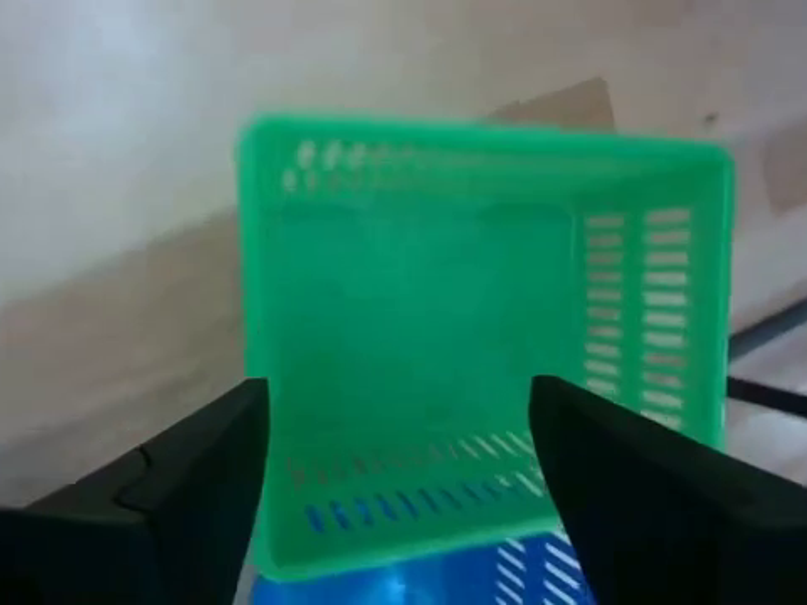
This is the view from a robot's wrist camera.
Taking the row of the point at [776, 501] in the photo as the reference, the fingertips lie above it.
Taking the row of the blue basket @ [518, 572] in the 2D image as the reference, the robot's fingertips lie above it.
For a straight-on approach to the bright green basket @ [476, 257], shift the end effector 3.8 cm to the right and 0.2 cm up.
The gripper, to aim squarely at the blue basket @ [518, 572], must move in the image down.
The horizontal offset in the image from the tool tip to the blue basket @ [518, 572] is 6.1 cm to the right.
